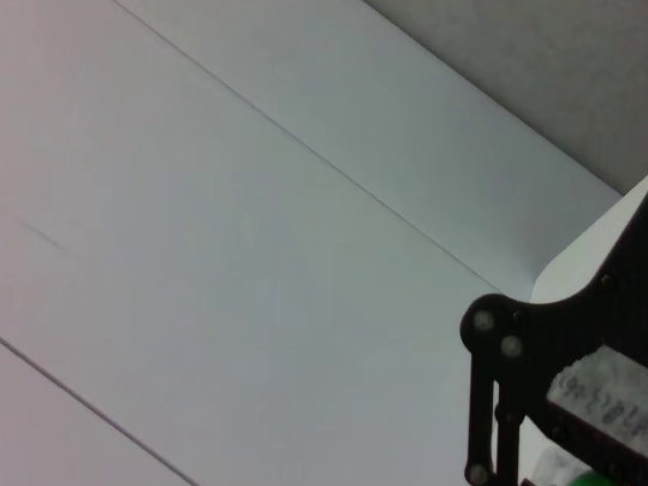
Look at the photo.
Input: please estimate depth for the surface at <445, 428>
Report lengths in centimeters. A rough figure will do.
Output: 59 cm
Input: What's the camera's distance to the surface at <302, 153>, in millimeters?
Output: 666 mm
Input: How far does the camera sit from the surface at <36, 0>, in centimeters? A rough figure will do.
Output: 62 cm
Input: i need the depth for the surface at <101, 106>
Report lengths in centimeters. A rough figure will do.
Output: 59 cm
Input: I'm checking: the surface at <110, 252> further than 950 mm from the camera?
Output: No
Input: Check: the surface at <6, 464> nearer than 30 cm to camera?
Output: No
